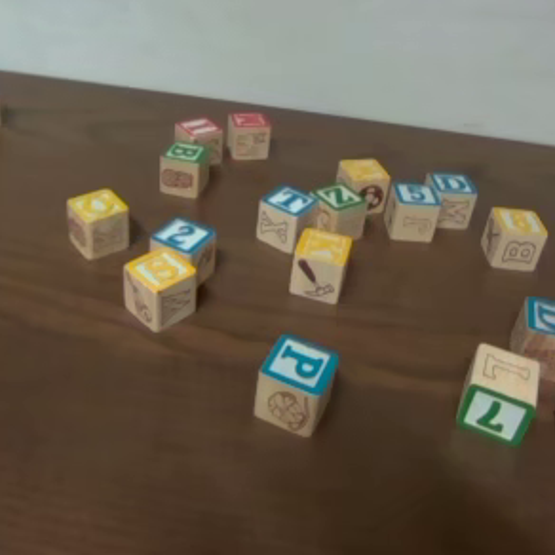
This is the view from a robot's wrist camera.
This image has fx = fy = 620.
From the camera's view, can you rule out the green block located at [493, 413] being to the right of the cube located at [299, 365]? no
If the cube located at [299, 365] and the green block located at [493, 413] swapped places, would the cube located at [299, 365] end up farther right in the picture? yes
